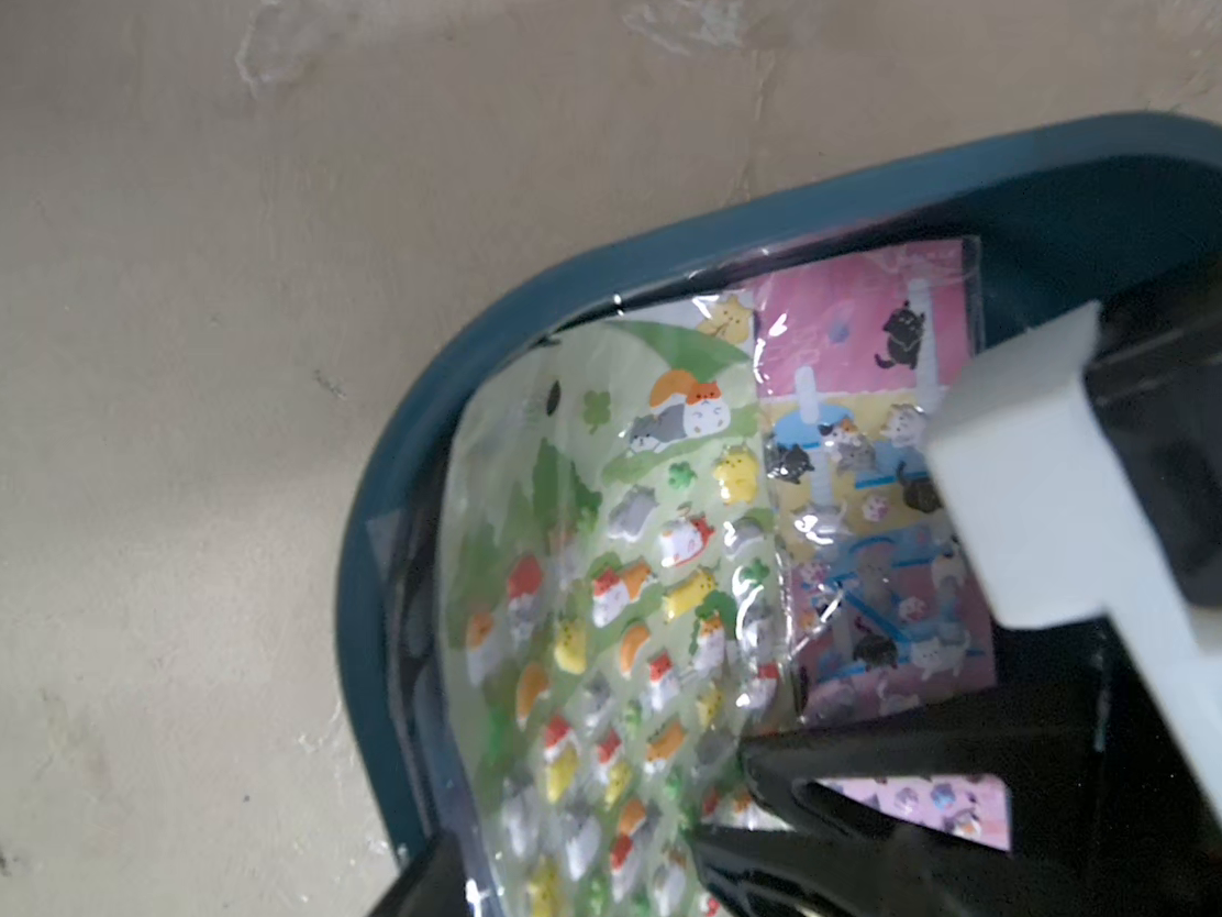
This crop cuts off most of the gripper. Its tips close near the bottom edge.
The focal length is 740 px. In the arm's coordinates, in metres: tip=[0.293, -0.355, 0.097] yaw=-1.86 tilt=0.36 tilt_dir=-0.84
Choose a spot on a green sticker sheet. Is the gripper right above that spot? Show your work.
Green sticker sheet: at (609, 552)
Going straight down, the gripper lands at: (635, 689)
Offset right in the picture ≈ -0.004 m
Offset up in the picture ≈ 0.025 m
Picture right, in the arm's axes = (cos(yaw), sin(yaw)) = (cos(-1.86), sin(-1.86)) = (-0.285, -0.958)
Picture up, in the arm's axes = (-sin(yaw), cos(yaw)) = (0.958, -0.285)
Move = offset right × picture right + offset up × picture up = -0.004 × (-0.285, -0.958) + 0.025 × (0.958, -0.285) = (0.025, -0.003) m
New position = tip + move = (0.293, -0.355) + (0.025, -0.003) = (0.318, -0.358) m
Length of the move = √(0.025² + (-0.003)²) = 0.025 m
Lined up (within 0.02 m)? 0.025 ≥ 0.02, so no
